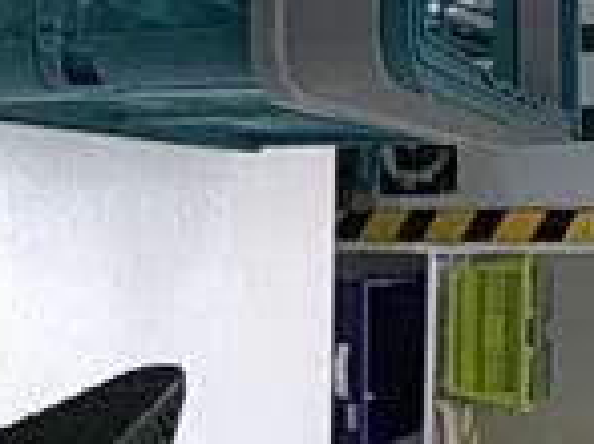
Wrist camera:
The camera's distance to point (357,353) is greater than its distance to point (26,288) by one hundred thirty-eight centimetres.
Taking depth into account, point (143,26) and point (26,288) are nineteen centimetres apart.
Point (406,393) sits two hundred seven centimetres from the camera.
Checking point (361,308) against point (143,26), the farther from the camera turns out to be point (361,308).
A straight line from point (406,393) to point (551,38) would be one hundred sixty-one centimetres long.
From where the picture was taken, point (406,86) is about thirty centimetres away.
Measured from the camera, point (551,38) is fifty-five centimetres away.
